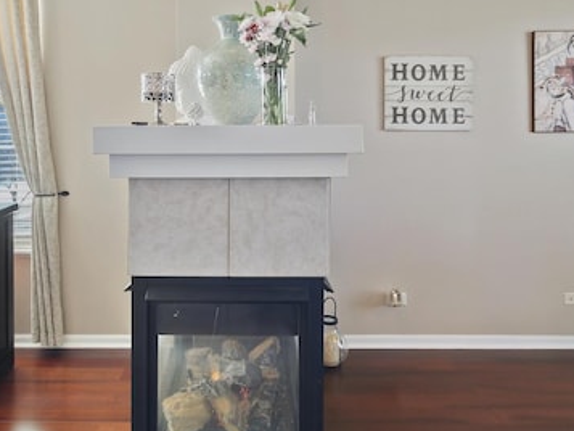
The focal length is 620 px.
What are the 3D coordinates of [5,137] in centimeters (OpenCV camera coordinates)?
(-175, -49, 373)

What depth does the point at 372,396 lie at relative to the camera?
3.13 meters

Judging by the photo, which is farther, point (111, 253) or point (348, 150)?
point (111, 253)

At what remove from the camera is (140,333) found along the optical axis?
1560mm

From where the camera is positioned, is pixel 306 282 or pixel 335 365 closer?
pixel 306 282

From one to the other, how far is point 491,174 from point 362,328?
125cm

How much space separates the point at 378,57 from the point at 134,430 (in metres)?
2.89

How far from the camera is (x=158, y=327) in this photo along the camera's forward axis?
5.15 ft

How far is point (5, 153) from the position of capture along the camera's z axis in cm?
373

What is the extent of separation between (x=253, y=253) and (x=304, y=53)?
249cm

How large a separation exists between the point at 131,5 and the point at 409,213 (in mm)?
2138

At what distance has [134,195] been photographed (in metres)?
1.55

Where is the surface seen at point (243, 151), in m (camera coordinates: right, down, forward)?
(-0.11, -0.16, 1.52)

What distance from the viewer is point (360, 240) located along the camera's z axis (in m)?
3.92

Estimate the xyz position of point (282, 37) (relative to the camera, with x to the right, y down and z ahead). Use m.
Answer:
(-0.01, -0.46, 1.61)

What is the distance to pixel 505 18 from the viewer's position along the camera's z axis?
3.89m

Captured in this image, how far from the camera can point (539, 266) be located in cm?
401

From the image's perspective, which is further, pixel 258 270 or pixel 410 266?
pixel 410 266

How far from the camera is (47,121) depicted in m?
3.64

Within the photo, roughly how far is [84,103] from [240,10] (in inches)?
45.7

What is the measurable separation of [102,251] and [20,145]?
81 cm
